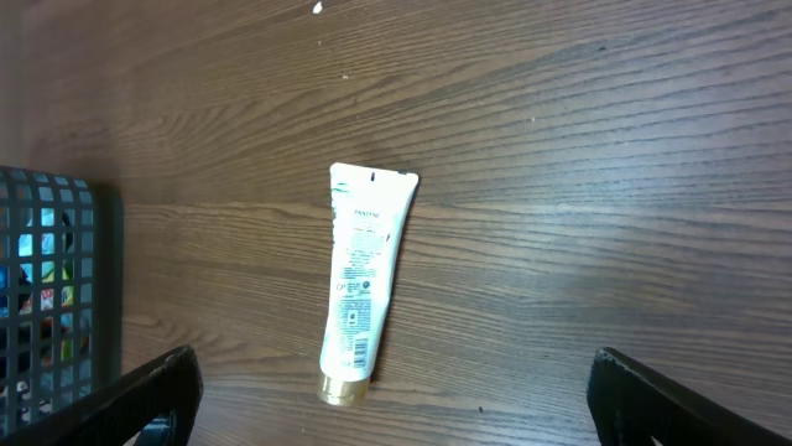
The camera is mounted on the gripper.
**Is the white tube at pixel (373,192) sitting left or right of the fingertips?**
left

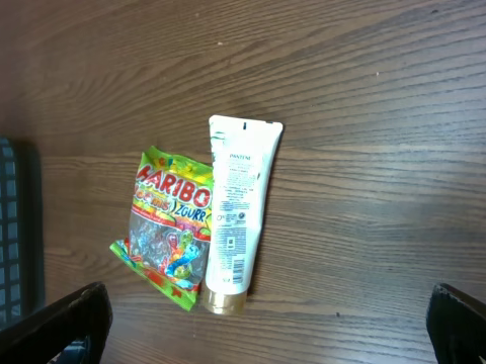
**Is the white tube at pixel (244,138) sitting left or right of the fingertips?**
left

